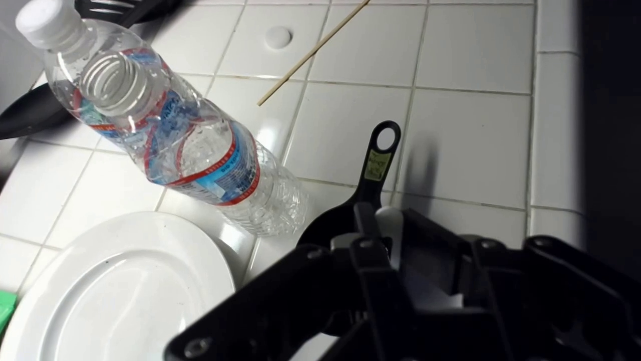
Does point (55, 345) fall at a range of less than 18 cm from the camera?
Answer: Nope
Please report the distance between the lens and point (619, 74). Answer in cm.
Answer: 31.8 cm
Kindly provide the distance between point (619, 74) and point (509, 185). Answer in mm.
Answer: 144 mm
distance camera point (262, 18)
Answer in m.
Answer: 0.447 m
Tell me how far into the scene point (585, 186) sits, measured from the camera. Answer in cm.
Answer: 28.6 cm
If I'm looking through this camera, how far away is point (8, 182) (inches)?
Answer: 16.5 in
